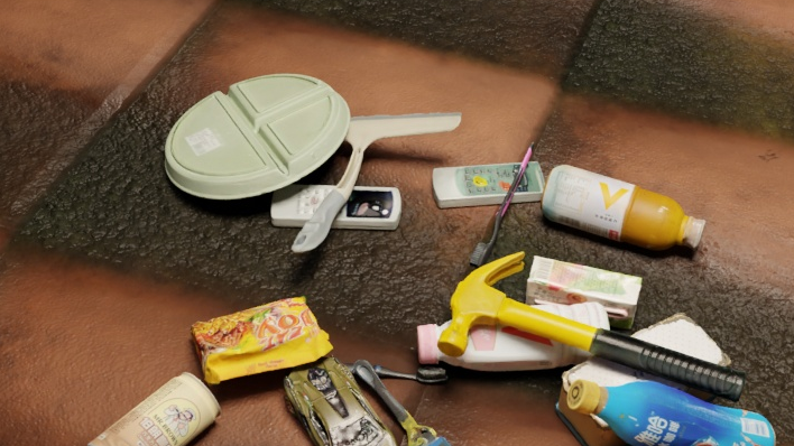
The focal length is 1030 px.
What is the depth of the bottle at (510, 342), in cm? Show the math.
Edges: (418, 357), (607, 325)
Physical size ≈ 20.0 cm
Size in the image = sqrt((607 - 418)^2 + (357 - 325)^2) = 192 px
Depth = focal length * physical size / size in the image = 1030 * 20.0 / 192 = 107.3 cm
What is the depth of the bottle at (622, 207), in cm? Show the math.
Edges: (544, 188), (702, 235)
Physical size ≈ 19.1 cm
Size in the image = sqrt((702 - 544)^2 + (235 - 188)^2) = 165 px
Depth = focal length * physical size / size in the image = 1030 * 19.1 / 165 = 119.2 cm
